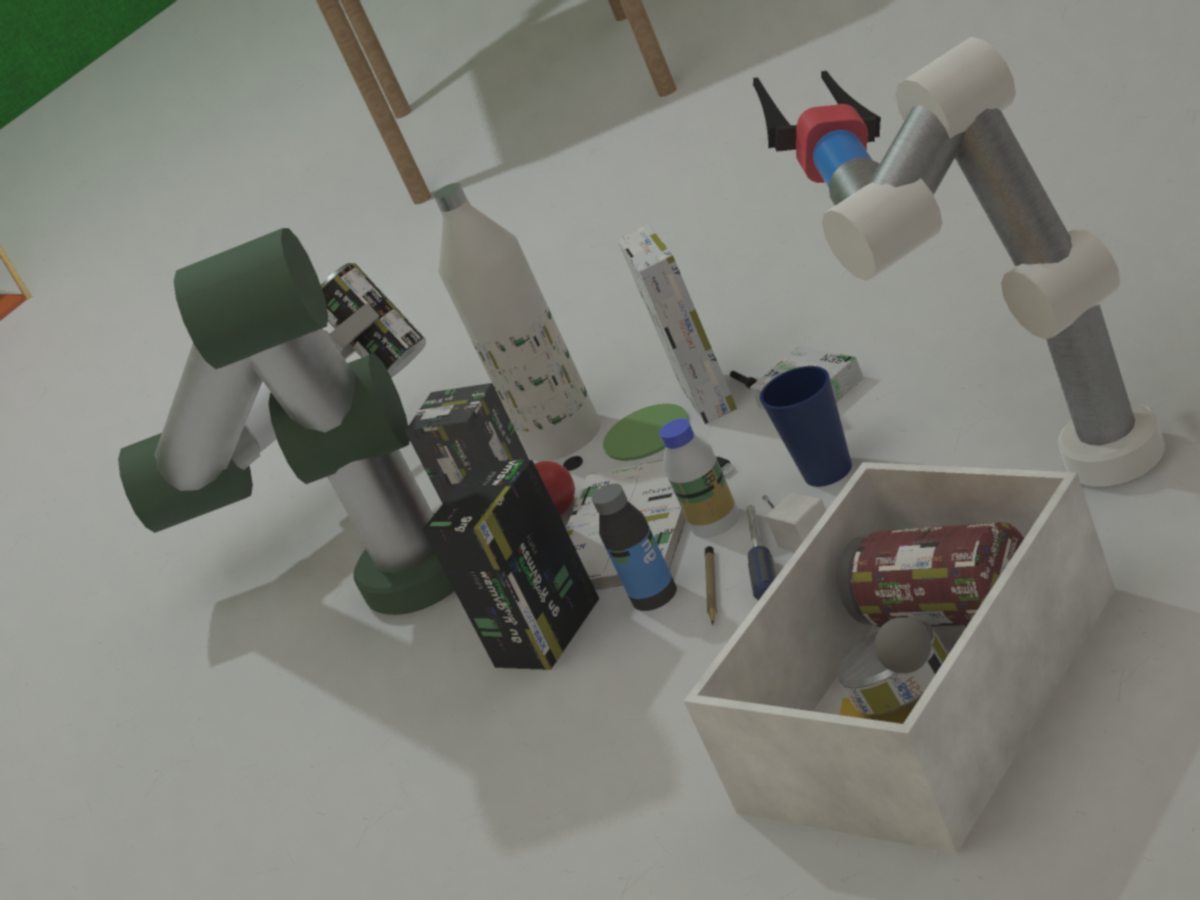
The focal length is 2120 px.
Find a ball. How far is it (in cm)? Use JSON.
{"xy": [902, 645], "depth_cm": 159.3}
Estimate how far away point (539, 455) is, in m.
2.256
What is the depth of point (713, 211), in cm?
261.3
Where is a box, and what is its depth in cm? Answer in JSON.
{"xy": [677, 323], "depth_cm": 213.6}
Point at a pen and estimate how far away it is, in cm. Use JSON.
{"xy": [710, 583], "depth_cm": 193.5}
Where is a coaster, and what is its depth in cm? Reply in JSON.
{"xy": [641, 432], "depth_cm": 222.2}
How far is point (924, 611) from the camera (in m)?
1.684
